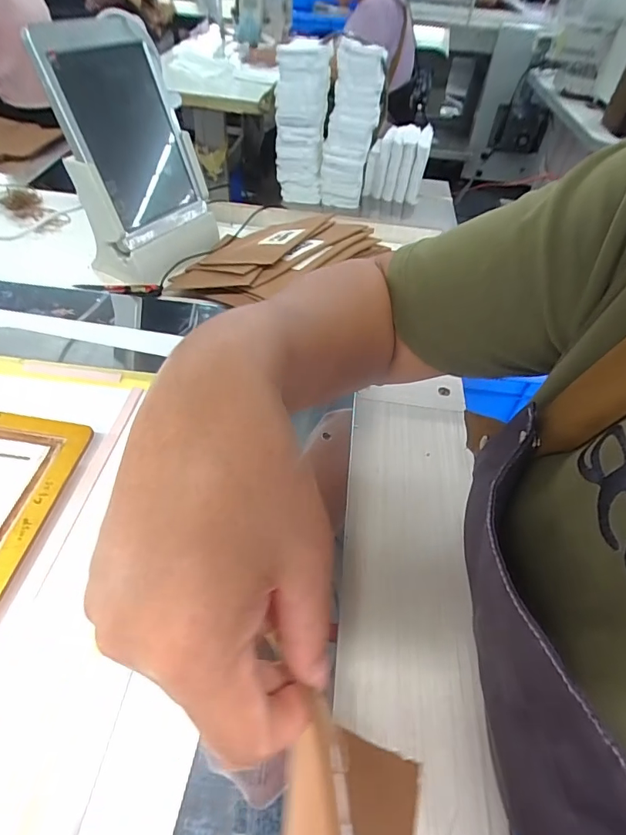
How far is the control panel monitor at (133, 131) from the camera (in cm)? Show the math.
Endpoints: (82, 20), (160, 282)
True size ≈ 32.3 cm
Apparent size = √((160 − 82)² + (282 − 20)²) = 273 px
Focal length ≈ 460 px
Distance from the camera = focal length × true size ÷ apparent size = 460 × 32.3 ÷ 273 = 54.4 cm
